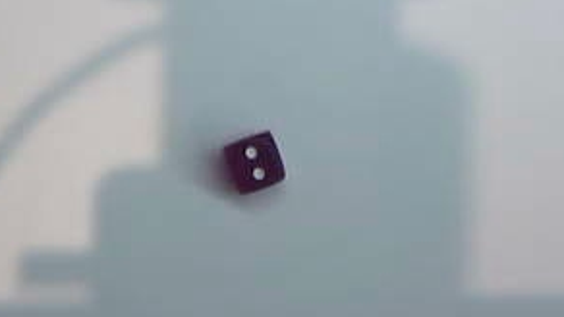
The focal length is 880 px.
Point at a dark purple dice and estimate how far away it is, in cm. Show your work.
Position in the image: (255, 167)
Opposite edges: (244, 138), (264, 188)
Apparent span = √((264 - 244)² + (188 - 138)²) = 54 px
Real span ≈ 1.2 cm
Distance = focal length × real span / apparent span = 880 × 1.2 / 54 = 19.6 cm
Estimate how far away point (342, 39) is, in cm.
21.2
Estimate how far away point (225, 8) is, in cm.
21.1
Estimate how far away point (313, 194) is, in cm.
21.0
